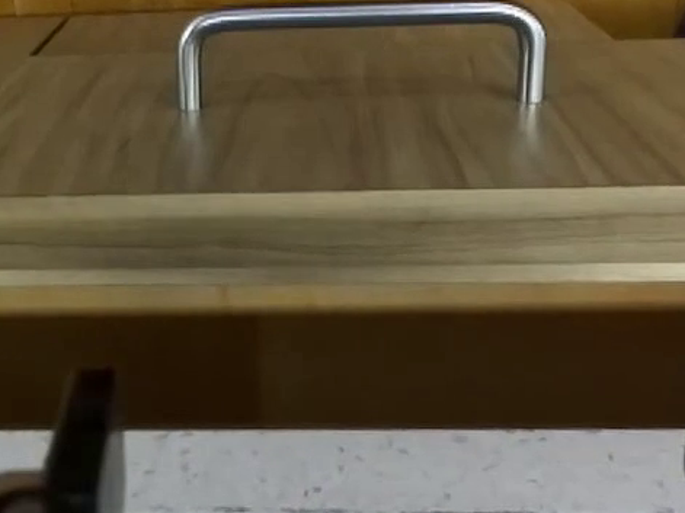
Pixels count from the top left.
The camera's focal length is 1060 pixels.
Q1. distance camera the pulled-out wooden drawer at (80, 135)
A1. 11.8 inches

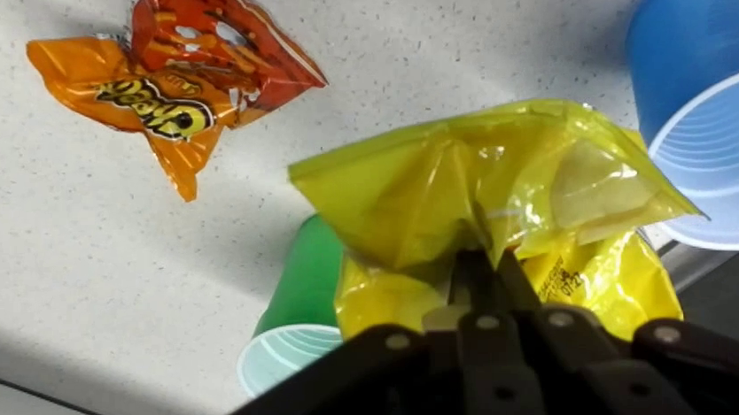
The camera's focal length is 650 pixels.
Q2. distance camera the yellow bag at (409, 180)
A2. 6.4 inches

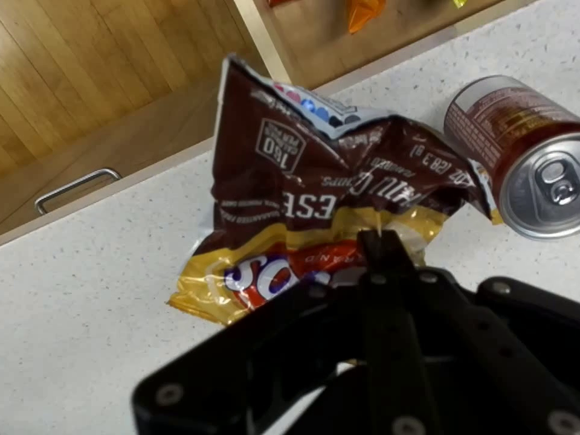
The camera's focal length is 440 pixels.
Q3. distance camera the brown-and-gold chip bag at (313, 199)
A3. 6.2 inches

